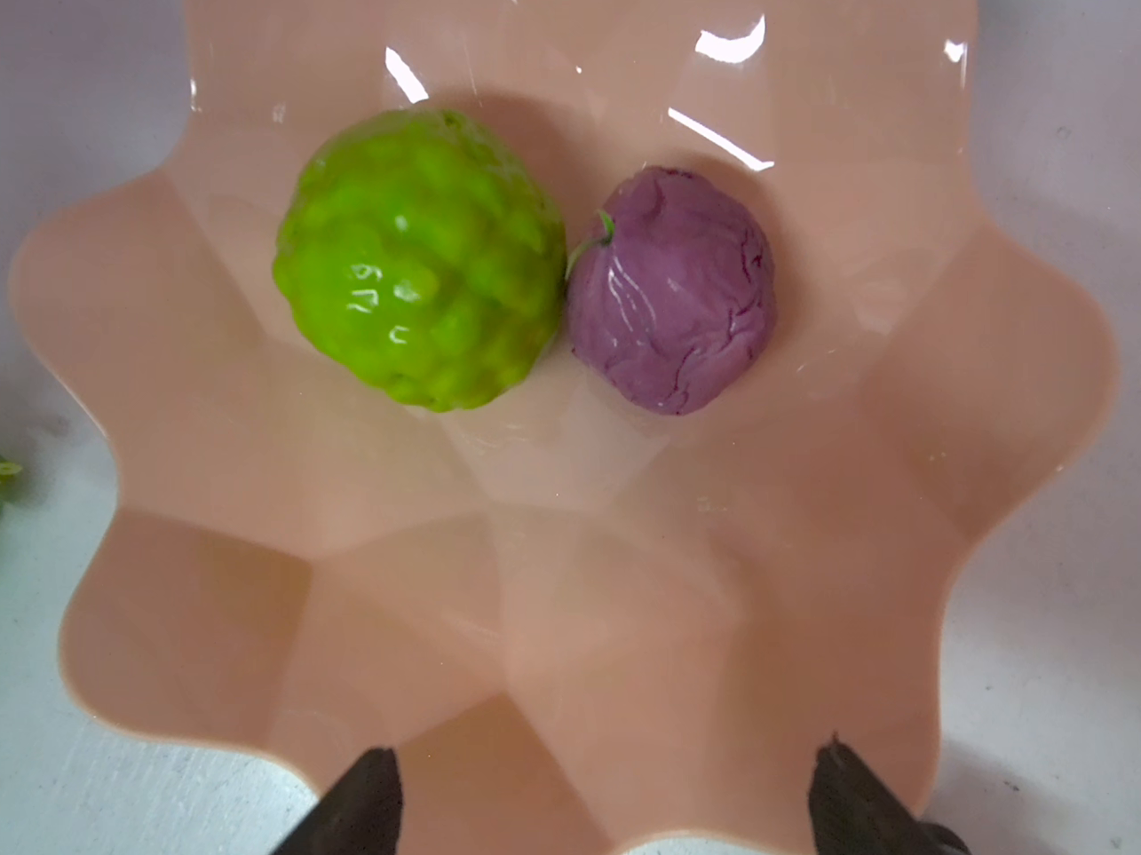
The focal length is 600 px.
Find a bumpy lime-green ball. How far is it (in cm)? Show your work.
Location: (418, 265)
Edge pixels: (351, 369), (502, 142)
Size in pixels = sqrt((502 - 351)^2 + (369 - 142)^2) = 273 px
Real size: about 6.4 cm
Distance = focal length * real size / size in pixels = 600 * 6.4 / 273 = 14.1 cm
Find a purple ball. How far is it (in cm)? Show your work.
Location: (672, 298)
Edge pixels: (601, 374), (742, 206)
Size in pixels = sqrt((742 - 601)^2 + (374 - 206)^2) = 219 px
Real size: about 5.4 cm
Distance = focal length * real size / size in pixels = 600 * 5.4 / 219 = 14.8 cm
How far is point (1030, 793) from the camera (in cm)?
17.5
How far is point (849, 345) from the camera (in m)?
0.167
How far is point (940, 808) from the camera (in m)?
0.177
